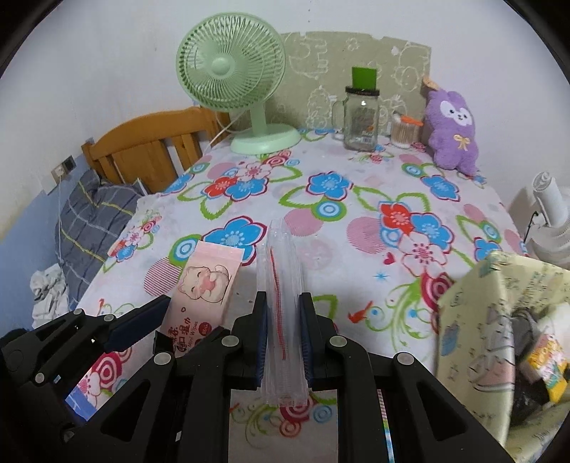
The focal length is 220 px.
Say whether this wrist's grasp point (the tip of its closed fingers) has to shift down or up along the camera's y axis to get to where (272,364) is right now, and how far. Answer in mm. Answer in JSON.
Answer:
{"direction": "down", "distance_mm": 30}

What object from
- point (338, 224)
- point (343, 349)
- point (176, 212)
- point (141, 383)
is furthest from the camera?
point (176, 212)

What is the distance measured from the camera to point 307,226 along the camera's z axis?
11.05 inches

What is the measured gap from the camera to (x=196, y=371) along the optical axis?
0.060m

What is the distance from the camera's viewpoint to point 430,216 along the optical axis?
0.889 ft

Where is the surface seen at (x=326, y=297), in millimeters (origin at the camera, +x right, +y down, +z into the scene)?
(43, 53, 210)

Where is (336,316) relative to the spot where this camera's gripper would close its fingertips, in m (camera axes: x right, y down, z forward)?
(0.049, 0.031, 0.066)

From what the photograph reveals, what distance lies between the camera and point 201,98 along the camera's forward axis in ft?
1.137

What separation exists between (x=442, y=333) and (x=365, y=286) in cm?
9.6

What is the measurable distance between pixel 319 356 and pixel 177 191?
1.349 ft

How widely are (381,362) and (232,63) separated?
42.1 cm

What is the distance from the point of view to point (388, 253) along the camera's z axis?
237mm

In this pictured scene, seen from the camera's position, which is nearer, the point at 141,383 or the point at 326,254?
the point at 141,383

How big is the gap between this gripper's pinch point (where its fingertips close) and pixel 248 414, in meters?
0.109

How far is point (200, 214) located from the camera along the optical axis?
1.062ft

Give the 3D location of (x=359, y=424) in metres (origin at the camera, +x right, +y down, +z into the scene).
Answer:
(0.020, 0.047, 0.040)

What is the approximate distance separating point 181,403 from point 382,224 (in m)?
0.282

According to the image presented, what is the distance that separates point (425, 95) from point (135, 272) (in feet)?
2.332

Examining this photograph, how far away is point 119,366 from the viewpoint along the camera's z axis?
6.47 inches

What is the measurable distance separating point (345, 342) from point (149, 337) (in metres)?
0.216

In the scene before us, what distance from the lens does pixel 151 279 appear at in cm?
24.6

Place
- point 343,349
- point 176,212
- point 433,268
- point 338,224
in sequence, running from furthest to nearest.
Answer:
point 176,212 → point 338,224 → point 433,268 → point 343,349

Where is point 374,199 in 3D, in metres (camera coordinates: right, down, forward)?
(0.137, -0.067, 0.306)

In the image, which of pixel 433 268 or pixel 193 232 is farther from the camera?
pixel 193 232

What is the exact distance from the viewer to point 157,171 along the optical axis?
0.764 m

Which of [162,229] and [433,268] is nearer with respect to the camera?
[433,268]

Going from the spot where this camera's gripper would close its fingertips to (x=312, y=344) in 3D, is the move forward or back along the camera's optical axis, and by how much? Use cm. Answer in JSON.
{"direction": "back", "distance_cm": 5.3}
